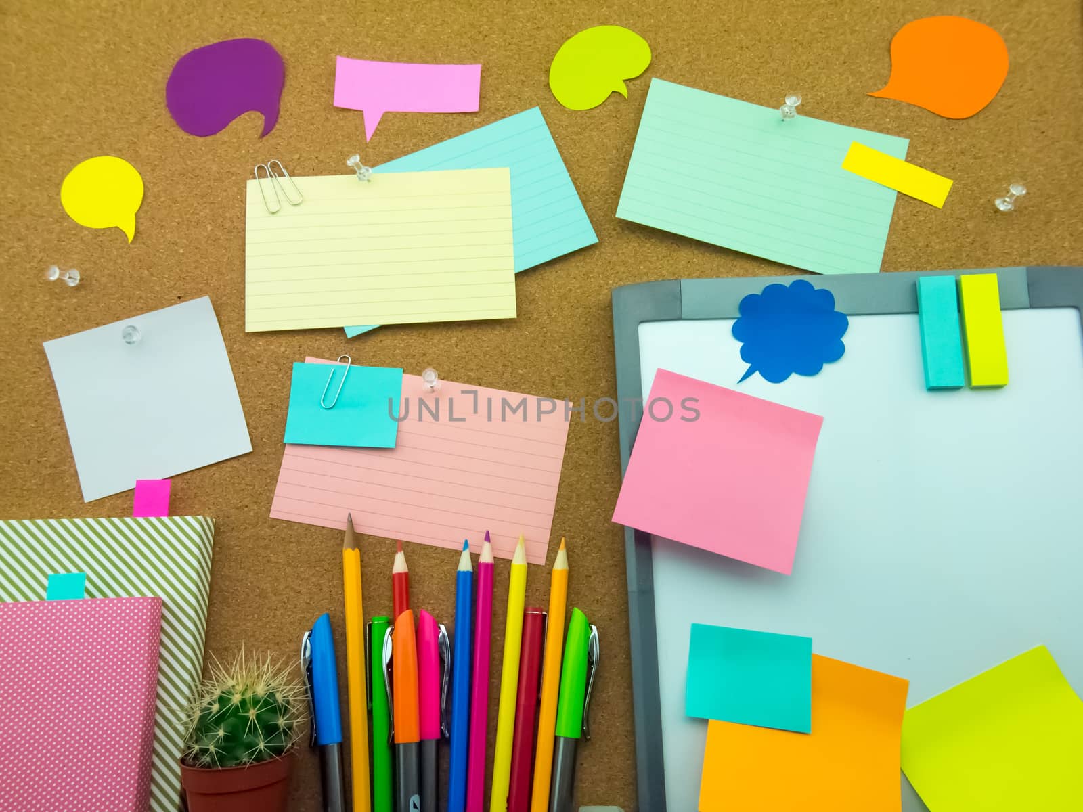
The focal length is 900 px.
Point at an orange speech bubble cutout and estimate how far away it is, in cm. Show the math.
Position in the image: (947, 65)
Edges: (869, 95), (1007, 61)
Size in pixels = √((1007 − 869)² + (95 − 61)²) = 142 px
Actual size ≈ 6.8 cm
Distance from the camera = focal length × actual size / size in pixels = 900 × 6.8 / 142 = 43.1 cm
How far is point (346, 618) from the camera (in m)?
0.39
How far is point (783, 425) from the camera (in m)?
0.38
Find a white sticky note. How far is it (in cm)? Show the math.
Position in the image: (149, 398)
Edges: (68, 436), (229, 362)
Size in pixels = √((229 − 68)² + (436 − 362)²) = 177 px
Actual size ≈ 8.0 cm
Distance from the camera = focal length × actual size / size in pixels = 900 × 8.0 / 177 = 40.7 cm
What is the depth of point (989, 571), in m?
0.38
